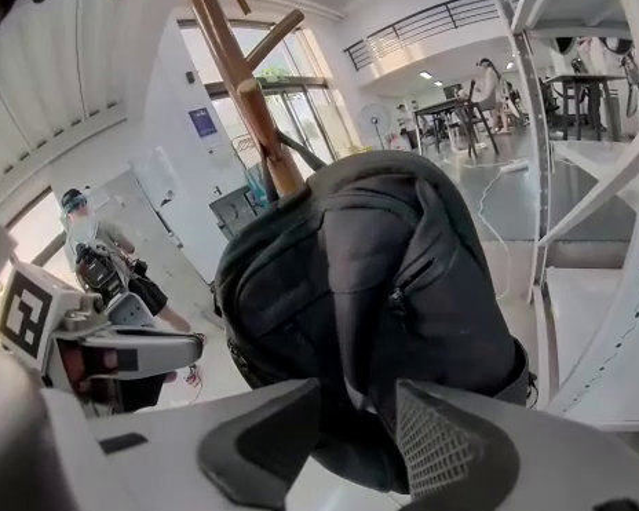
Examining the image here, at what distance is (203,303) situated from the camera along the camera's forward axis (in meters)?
2.388

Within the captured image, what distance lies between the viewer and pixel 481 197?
41.50 inches

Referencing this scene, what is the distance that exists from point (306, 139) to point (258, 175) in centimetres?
255.3

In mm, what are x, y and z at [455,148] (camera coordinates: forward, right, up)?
(2619, 1978, 1727)

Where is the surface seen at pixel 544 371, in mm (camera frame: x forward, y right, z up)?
(325, 645, -325)

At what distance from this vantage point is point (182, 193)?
2.382 m

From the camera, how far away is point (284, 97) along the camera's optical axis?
13.713 ft

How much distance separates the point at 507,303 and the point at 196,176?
356.3 cm

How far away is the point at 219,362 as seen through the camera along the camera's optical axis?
1.474 m

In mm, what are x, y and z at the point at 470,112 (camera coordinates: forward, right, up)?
(1895, 1716, 1838)

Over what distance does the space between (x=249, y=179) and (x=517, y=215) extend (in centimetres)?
287.9

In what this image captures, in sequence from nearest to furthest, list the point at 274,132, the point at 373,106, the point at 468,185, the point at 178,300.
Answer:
the point at 274,132 < the point at 468,185 < the point at 178,300 < the point at 373,106

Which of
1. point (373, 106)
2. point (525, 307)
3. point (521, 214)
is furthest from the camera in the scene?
point (373, 106)

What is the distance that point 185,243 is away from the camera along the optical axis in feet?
7.645

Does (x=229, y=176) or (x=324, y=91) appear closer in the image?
(x=229, y=176)

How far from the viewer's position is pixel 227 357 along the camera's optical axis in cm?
148.3

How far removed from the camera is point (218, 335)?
6.014 ft

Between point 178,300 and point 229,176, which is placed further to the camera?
point 229,176

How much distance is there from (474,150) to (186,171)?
369.0 cm

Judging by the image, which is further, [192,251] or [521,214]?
[192,251]

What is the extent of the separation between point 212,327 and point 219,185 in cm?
204.4

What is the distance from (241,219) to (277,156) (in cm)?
320.2

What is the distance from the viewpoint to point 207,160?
290.2 centimetres
